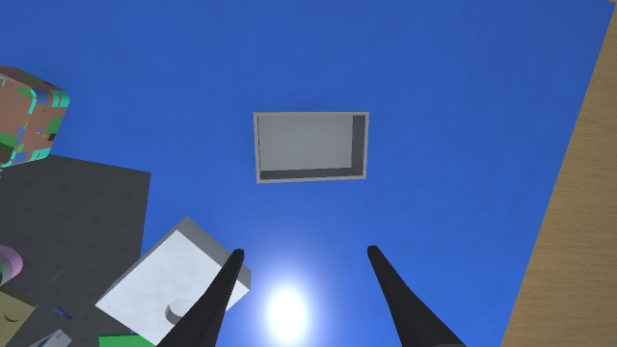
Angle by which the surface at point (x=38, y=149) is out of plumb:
0°
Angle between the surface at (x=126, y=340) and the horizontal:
2°
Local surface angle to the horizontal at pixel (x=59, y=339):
90°
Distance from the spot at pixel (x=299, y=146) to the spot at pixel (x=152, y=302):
29.1 cm
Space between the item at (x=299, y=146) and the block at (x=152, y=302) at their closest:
11.7 cm
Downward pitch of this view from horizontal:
74°
